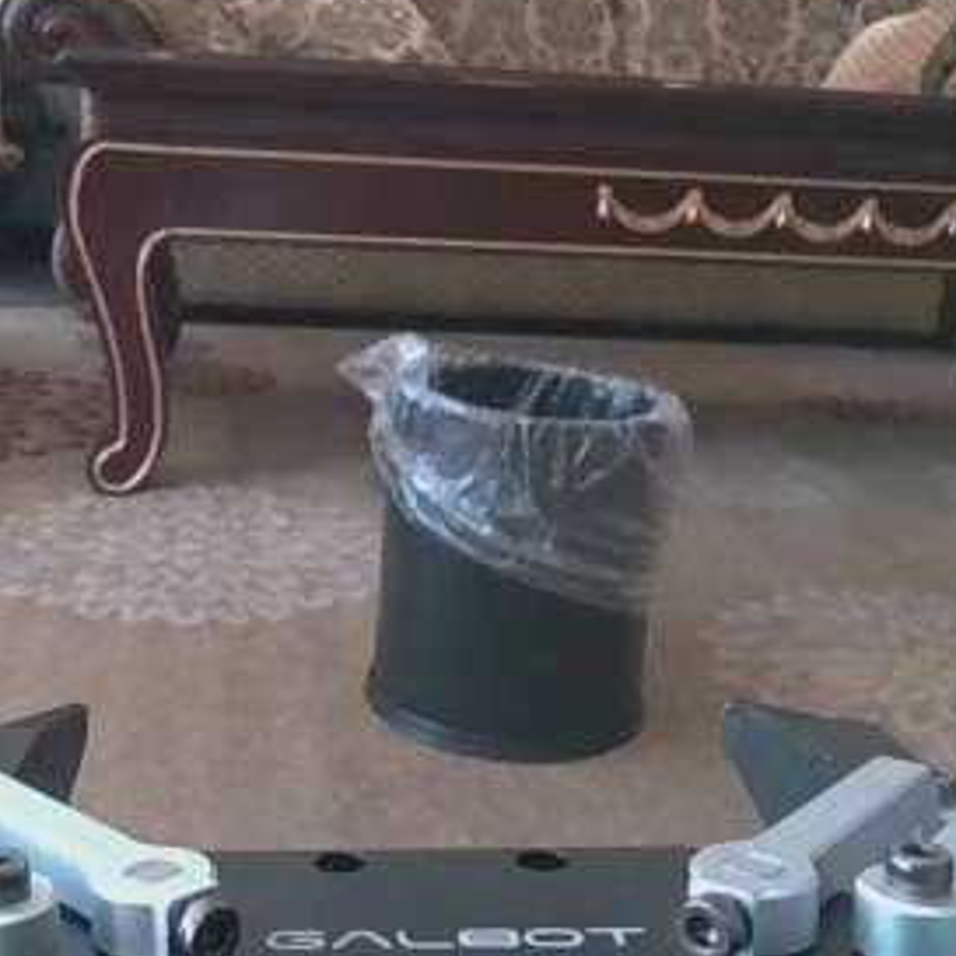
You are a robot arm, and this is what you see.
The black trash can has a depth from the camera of 98.0 centimeters.
